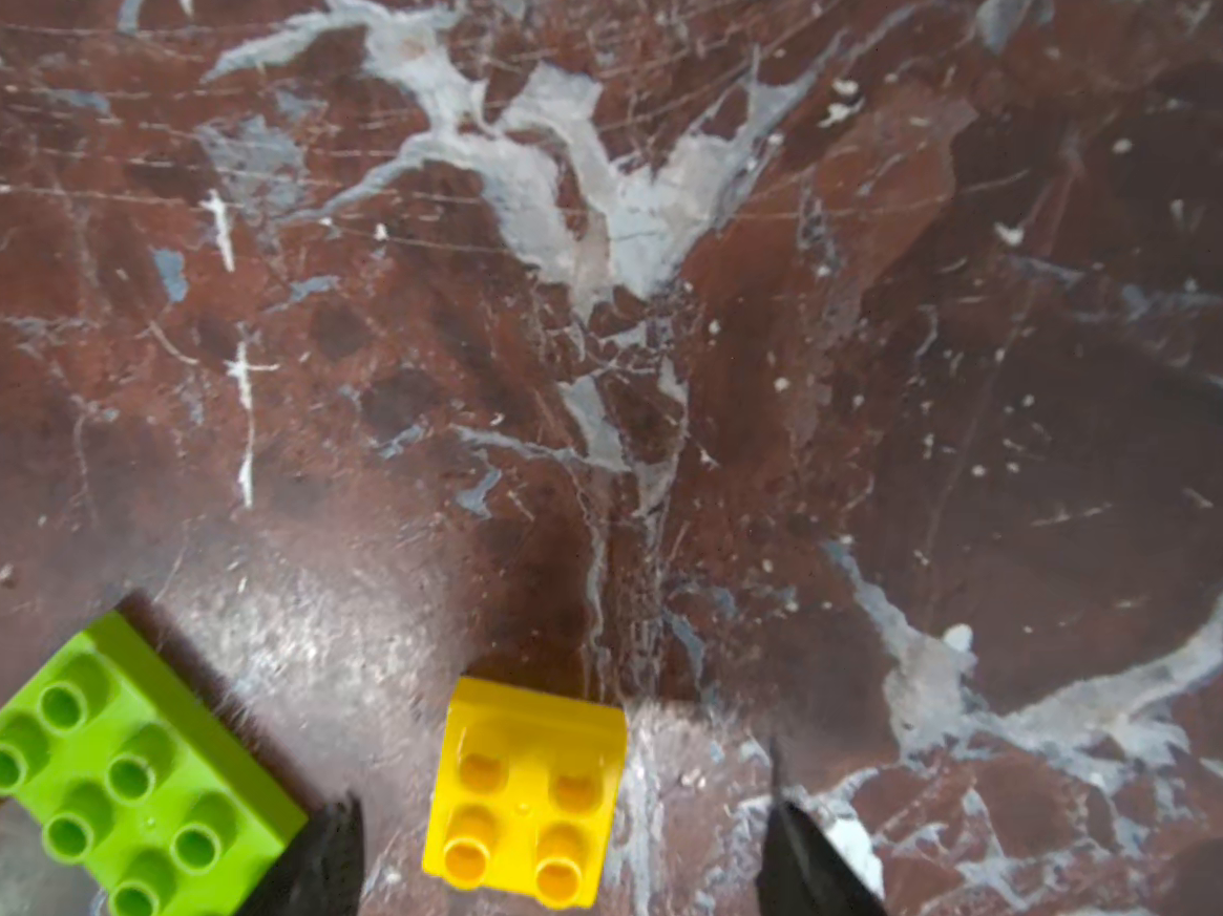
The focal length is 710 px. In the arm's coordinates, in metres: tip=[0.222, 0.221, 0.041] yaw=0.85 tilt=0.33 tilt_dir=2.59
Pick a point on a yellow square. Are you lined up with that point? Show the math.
Yellow square: pixel (530, 768)
Spot straight below the gripper: (570, 710)
Gap right in the picture ≈ -0.006 m
Gap up in the picture ≈ -0.008 m
Picture right, in the arm's axes = (cos(yaw), sin(yaw)) = (cos(0.85), sin(0.85)) = (0.660, 0.751)
Picture up, in the arm's axes = (-sin(yaw), cos(yaw)) = (-0.751, 0.660)
Move = gap right × picture right + gap up × picture up = -0.006 × (0.660, 0.751) + (-0.008) × (-0.751, 0.660) = (0.002, -0.010) m
Target = tip + move = (0.222, 0.221) + (0.002, -0.010) = (0.224, 0.211) m
Distance to move = √(0.002² + (-0.010)²) = 0.010 m
Lined up (within 0.02 m)? 0.010 < 0.02, so yes
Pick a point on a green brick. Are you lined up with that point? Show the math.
Green brick: pixel (104, 746)
Spot straight below the gripper: (570, 710)
Gap right in the picture ≈ -0.083 m
Gap up in the picture ≈ -0.008 m
Picture right, in the arm's axes = (cos(yaw), sin(yaw)) = (cos(0.85), sin(0.85)) = (0.660, 0.751)
Picture up, in the arm's axes = (-sin(yaw), cos(yaw)) = (-0.751, 0.660)
Move = gap right × picture right + gap up × picture up = -0.083 × (0.660, 0.751) + (-0.008) × (-0.751, 0.660) = (-0.049, -0.068) m
Target = tip + move = (0.222, 0.221) + (-0.049, -0.068) = (0.173, 0.153) m
Distance to move = √((-0.049)² + (-0.068)²) = 0.084 m
Lined up (within 0.02 m)? 0.084 ≥ 0.02, so no
